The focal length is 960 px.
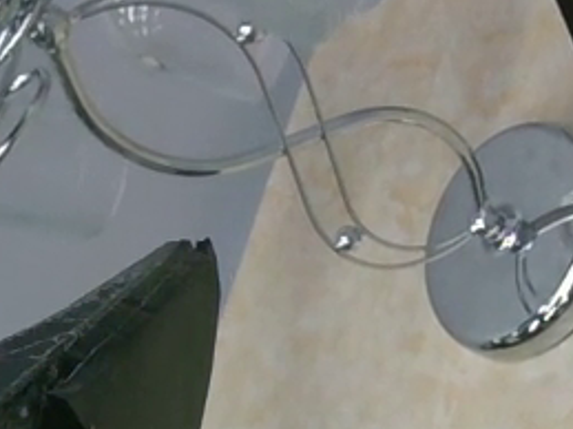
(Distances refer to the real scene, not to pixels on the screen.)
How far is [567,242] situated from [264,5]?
0.245 metres

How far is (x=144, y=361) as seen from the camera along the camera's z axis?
0.117m

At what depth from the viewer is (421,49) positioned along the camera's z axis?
28.95 inches

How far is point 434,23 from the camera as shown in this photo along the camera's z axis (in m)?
0.734

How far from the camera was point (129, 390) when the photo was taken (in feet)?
0.367

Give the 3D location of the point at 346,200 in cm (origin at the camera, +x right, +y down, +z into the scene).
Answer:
(4.8, -1.2, 73.4)

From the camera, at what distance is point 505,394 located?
551 mm

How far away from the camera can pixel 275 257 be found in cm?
81.1

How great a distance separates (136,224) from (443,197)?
1.110 feet

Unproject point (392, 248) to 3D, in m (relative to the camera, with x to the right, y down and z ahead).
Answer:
(0.077, 0.024, 0.684)

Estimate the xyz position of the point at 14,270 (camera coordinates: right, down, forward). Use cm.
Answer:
(-21.5, 4.3, 82.6)

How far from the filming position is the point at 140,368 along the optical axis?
115mm

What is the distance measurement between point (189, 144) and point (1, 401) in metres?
0.806

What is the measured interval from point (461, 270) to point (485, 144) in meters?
0.083

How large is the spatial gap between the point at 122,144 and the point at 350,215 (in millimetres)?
283

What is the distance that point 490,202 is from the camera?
0.582m

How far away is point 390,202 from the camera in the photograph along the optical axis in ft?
2.317
